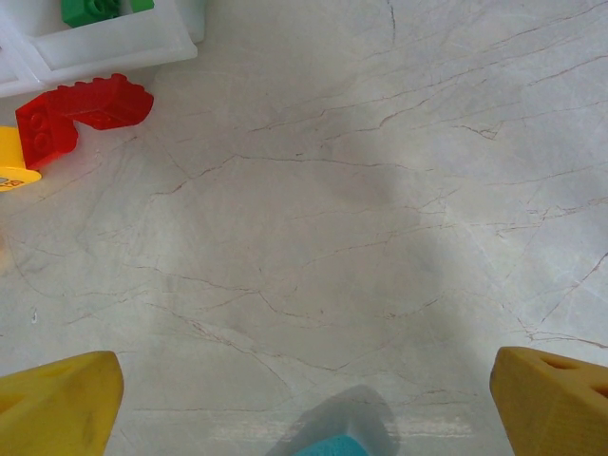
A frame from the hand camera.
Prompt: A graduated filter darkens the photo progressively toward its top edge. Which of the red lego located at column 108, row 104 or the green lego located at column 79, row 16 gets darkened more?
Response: The green lego.

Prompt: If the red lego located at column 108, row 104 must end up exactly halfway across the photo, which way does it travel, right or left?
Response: Right.

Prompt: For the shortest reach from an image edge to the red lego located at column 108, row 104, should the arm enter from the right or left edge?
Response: Left.

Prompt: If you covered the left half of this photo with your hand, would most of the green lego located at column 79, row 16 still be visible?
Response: No.

